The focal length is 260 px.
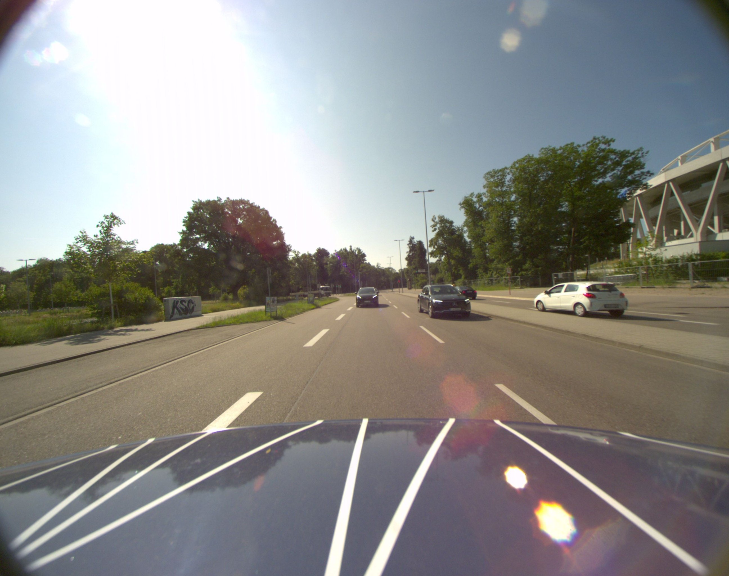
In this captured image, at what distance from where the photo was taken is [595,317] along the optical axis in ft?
32.7

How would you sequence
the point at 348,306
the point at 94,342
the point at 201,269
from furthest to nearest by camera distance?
the point at 201,269 → the point at 348,306 → the point at 94,342

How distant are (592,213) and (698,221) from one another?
39541 mm

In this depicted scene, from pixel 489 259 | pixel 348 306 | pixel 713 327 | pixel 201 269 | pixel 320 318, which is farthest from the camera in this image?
pixel 489 259

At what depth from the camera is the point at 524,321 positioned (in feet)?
33.7

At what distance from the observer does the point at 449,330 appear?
962cm

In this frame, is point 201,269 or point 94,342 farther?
point 201,269

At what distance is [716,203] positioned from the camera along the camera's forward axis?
5521 centimetres

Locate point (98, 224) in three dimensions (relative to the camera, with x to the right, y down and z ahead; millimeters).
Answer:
(-14641, -3639, 14025)

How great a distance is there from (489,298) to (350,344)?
24025 mm

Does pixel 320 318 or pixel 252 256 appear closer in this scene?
pixel 320 318

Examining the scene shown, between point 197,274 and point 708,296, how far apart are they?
58326 mm

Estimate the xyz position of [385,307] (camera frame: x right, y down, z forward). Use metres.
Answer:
(1.54, 1.33, 20.33)

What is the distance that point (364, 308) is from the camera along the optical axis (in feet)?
65.8

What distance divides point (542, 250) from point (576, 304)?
39910 millimetres

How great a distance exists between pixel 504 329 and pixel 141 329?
16708 millimetres

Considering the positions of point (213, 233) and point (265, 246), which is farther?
point (265, 246)

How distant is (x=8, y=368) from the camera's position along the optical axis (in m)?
6.38

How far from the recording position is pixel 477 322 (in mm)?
11089

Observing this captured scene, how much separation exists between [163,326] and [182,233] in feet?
125

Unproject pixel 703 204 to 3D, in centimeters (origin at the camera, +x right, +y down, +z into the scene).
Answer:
(7909, -2026, 5992)

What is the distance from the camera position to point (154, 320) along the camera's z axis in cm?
1490

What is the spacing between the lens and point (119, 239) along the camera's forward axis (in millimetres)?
15531
